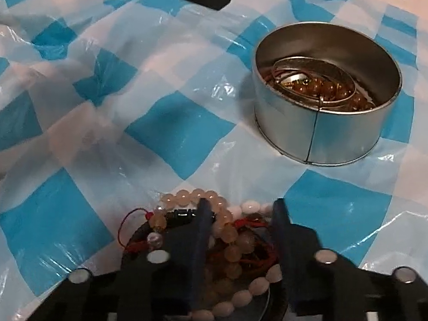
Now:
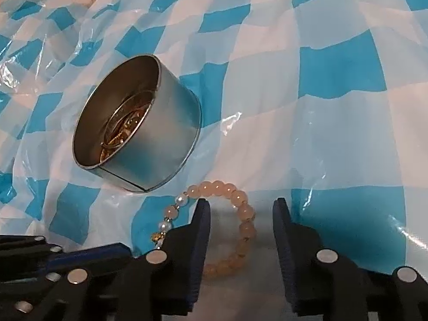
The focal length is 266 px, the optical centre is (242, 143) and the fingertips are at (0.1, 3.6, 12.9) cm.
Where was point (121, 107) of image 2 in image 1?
[296, 58]
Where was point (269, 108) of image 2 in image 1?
out of view
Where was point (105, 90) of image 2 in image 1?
[298, 34]
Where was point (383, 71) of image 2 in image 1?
out of view
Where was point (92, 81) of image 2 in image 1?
[260, 10]
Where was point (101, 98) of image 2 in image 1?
[289, 37]
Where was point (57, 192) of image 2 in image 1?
[155, 91]
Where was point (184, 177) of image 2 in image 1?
[364, 172]
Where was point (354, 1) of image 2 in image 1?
out of view
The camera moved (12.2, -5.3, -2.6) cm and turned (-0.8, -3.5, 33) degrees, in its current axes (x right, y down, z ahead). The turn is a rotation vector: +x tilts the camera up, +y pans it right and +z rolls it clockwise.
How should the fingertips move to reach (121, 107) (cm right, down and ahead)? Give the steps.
Same point in image 1: (296, 58)
Lens distortion: too large to triangulate
Depth ≈ 22.6 cm
Right of the camera ≈ -11.2 cm
Down from the camera ≈ -3.3 cm
Offset = (right, down, depth) − fingertips = (-11.2, -3.3, 22.6) − (0.1, 3.6, 12.9) = (-11.3, -6.9, 9.7) cm
If I closed now, would that point be between the fingertips? no
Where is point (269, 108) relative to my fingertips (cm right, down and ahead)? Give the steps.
Same point in image 1: out of view, so can't triangulate
Depth ≈ 16.5 cm
Right of the camera = (x − centre x) × depth / focal length = (269 − 242) × 16.5 / 266 = 1.7 cm
Down from the camera = (y − centre y) × depth / focal length = (108 − 143) × 16.5 / 266 = -2.2 cm
Offset = (right, down, depth) − fingertips = (1.7, -2.2, 16.5) − (0.1, 3.6, 12.9) = (1.6, -5.8, 3.6) cm
If I closed now, would that point be between the fingertips? no
